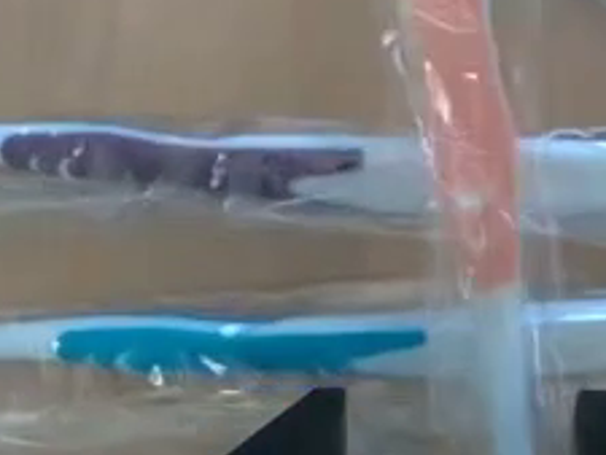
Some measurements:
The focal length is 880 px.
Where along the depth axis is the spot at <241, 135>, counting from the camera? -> Depth: 14.3 centimetres.
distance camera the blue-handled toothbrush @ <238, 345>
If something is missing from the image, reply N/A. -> It's roughly 13.5 centimetres from the lens.
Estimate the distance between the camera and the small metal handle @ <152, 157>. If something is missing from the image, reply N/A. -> N/A
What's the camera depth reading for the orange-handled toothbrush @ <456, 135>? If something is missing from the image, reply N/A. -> Estimated at 13.3 centimetres.
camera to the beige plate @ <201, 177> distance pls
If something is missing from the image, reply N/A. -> N/A
